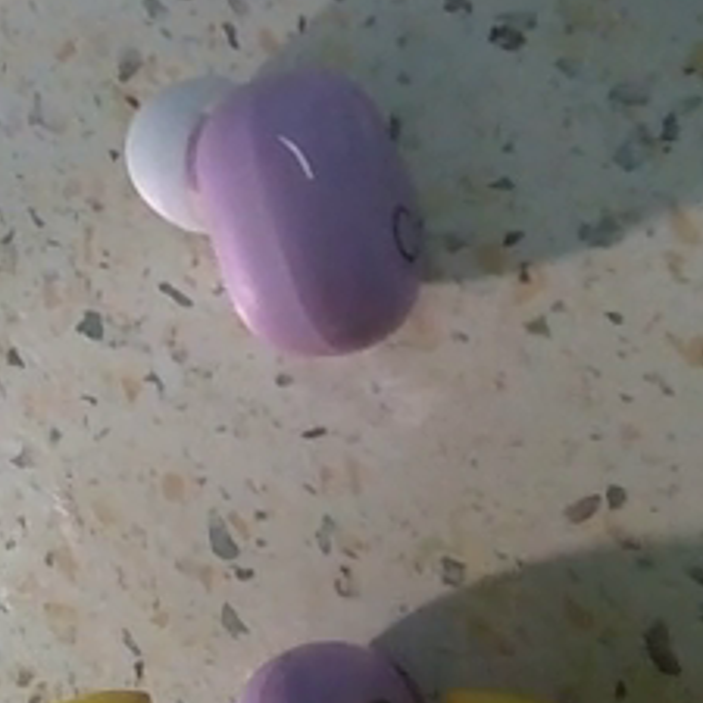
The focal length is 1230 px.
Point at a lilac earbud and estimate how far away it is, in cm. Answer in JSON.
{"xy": [282, 164], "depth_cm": 8.8}
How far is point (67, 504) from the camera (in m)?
0.119
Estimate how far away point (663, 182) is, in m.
0.086
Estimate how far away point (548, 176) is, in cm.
9.0
